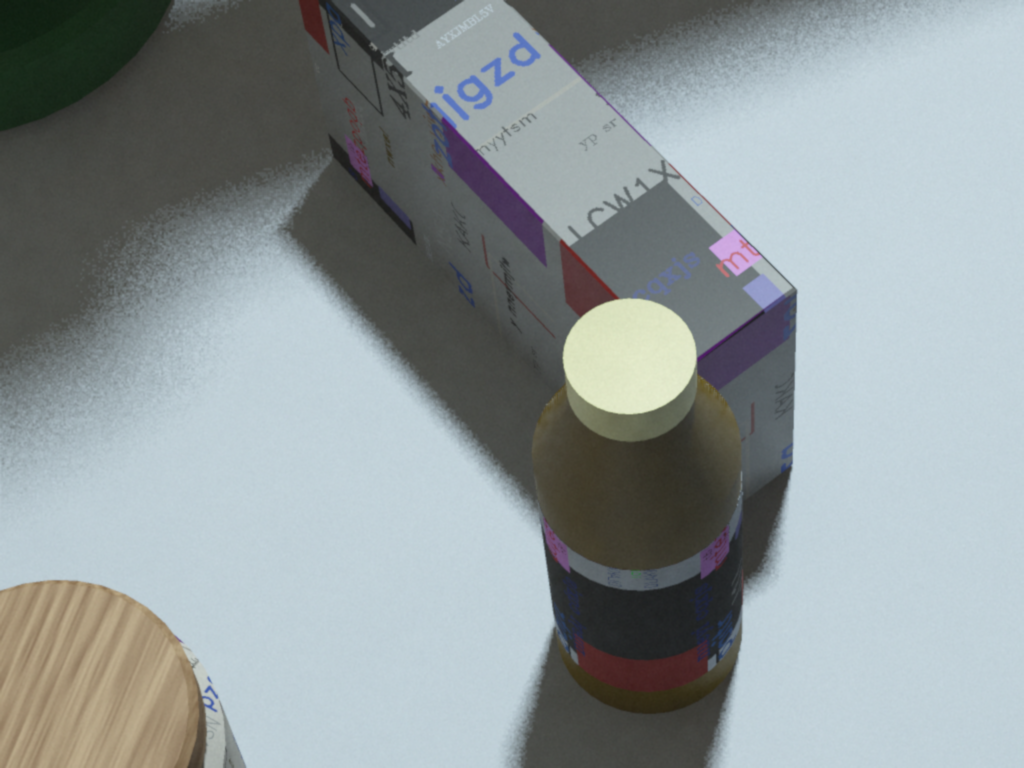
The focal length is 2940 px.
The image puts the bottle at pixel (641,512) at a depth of 68.4 cm.
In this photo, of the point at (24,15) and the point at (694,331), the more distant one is the point at (24,15).
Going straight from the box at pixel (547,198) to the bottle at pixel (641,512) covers 10.2 cm.
